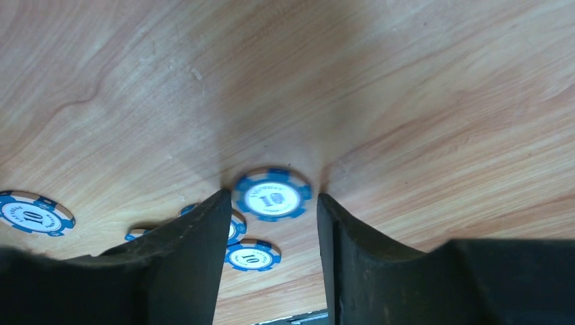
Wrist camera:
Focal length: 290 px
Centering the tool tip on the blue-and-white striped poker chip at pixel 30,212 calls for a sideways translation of 133 millimetres left.
